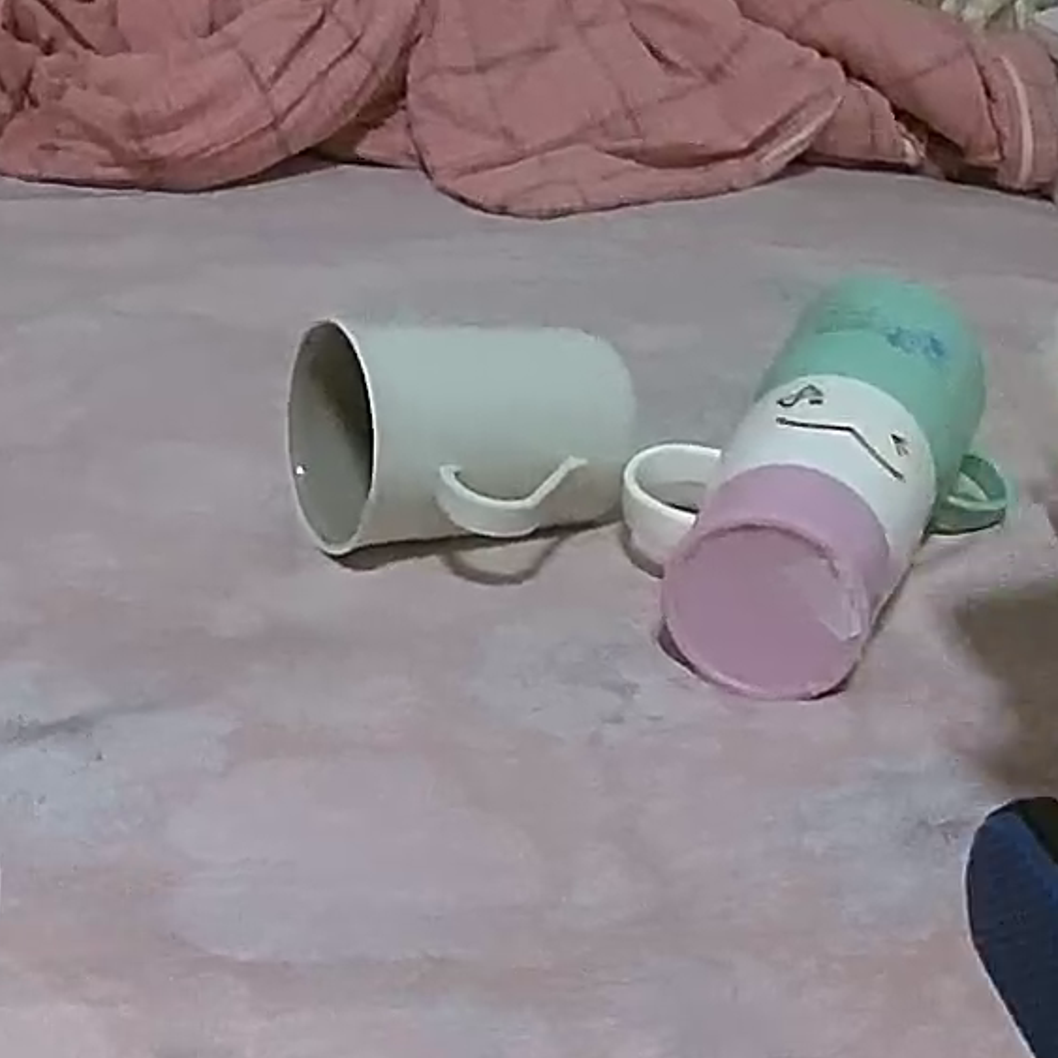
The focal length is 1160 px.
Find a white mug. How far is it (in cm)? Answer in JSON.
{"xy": [461, 435], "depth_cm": 38.6}
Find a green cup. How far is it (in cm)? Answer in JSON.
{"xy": [893, 341], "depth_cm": 42.9}
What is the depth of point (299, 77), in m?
0.974
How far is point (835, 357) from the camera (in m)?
0.421
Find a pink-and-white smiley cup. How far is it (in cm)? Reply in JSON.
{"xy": [809, 529], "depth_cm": 32.5}
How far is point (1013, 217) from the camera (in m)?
1.047
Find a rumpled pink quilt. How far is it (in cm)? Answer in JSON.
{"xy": [292, 77], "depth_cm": 96.9}
